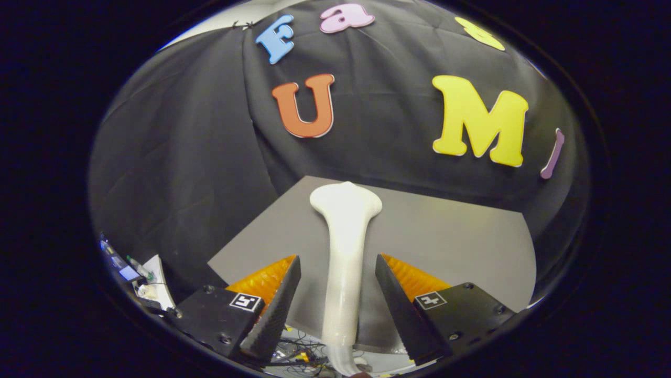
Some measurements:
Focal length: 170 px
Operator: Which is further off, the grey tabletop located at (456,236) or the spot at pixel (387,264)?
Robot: grey tabletop located at (456,236)
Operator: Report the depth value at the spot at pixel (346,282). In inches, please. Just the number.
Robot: 5.5
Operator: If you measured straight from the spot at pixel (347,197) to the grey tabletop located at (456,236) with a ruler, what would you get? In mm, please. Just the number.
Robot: 196
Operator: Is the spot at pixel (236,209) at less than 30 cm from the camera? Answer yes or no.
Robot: no
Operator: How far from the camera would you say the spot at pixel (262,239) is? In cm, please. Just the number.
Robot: 23.9
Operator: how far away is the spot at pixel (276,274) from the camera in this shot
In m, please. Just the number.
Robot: 0.106
